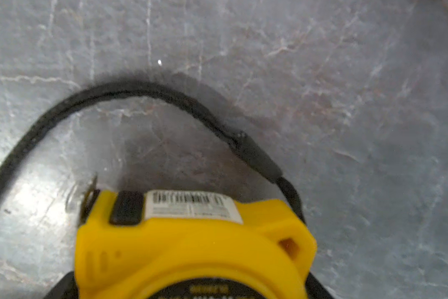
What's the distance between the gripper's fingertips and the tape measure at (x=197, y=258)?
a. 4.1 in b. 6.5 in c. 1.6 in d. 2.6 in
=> c
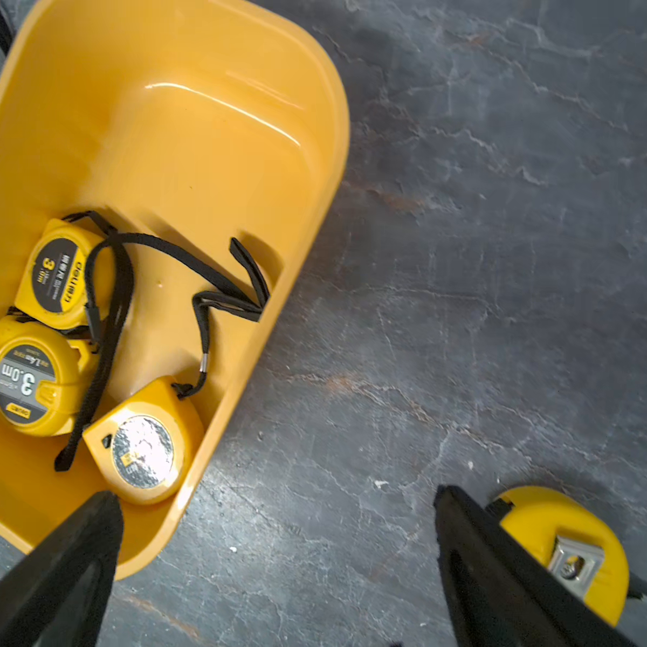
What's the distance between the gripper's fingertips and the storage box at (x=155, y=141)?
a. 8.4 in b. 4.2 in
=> a
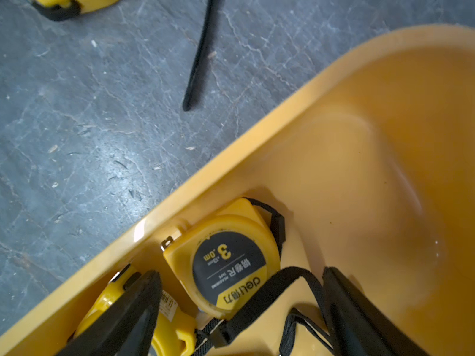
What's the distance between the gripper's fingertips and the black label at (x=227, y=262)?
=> 0.5 in.
